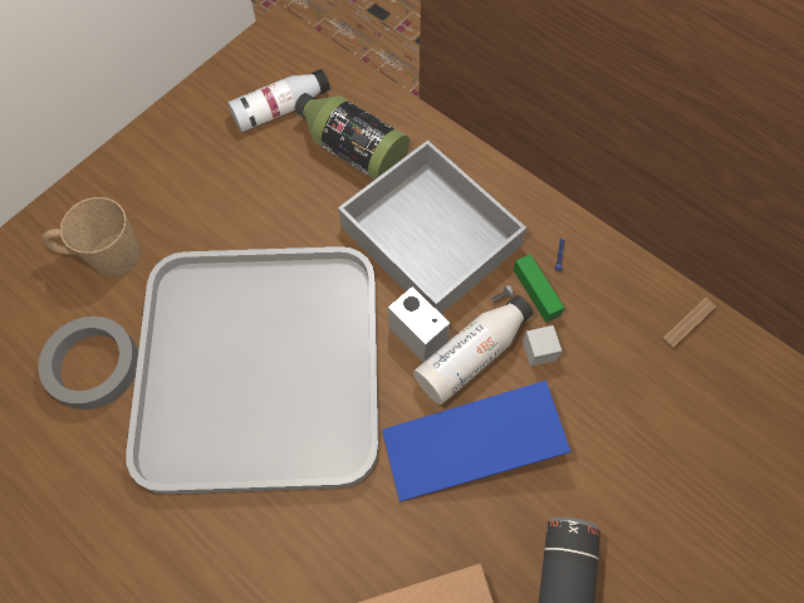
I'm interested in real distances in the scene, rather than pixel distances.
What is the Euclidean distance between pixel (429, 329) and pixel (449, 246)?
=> ~14.8 cm
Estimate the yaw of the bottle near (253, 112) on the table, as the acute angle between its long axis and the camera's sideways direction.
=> ~28°
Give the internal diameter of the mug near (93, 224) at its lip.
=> ~7.1 cm
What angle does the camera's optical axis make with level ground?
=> ~66°
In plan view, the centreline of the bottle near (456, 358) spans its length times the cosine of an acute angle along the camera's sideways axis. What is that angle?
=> ~41°
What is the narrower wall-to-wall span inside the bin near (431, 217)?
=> ~13.9 cm
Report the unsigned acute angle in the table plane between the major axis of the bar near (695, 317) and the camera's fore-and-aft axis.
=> ~49°
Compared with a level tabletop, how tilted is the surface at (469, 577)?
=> ~0°
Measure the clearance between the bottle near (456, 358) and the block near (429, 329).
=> ~0.6 cm
